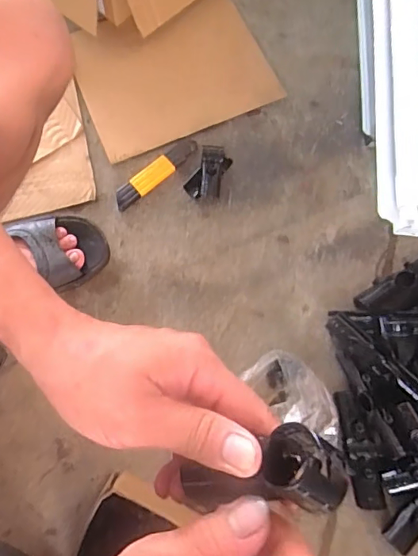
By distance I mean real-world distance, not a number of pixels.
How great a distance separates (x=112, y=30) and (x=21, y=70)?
53.6 centimetres

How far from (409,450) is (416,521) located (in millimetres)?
81

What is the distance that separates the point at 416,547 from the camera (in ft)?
2.21

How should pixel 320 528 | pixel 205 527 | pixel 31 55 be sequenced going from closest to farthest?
1. pixel 205 527
2. pixel 31 55
3. pixel 320 528

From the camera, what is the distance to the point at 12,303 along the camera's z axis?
267mm

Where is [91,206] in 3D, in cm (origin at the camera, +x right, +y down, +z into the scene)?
(-17.9, -11.2, 70.7)

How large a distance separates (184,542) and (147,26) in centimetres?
73.7

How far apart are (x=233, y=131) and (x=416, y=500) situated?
0.53 meters

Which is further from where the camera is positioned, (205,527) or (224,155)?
(224,155)

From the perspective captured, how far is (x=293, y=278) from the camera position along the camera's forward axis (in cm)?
71.6

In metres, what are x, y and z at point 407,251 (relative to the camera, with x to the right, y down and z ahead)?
(0.282, -0.046, 0.749)

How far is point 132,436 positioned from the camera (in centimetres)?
25.3

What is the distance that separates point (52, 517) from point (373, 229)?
0.59 m

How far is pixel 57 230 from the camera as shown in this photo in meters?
0.66

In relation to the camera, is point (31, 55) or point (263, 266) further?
point (263, 266)

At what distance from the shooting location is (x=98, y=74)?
761 millimetres

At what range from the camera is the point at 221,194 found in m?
0.72

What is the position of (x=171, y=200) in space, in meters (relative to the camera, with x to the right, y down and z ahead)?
(-0.057, -0.120, 0.715)

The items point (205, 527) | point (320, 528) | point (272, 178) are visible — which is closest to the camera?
point (205, 527)

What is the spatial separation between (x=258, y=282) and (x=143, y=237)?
0.17 m

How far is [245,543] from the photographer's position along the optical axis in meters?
0.25

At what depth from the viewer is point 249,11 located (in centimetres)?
79.0

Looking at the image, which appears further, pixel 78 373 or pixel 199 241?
pixel 199 241
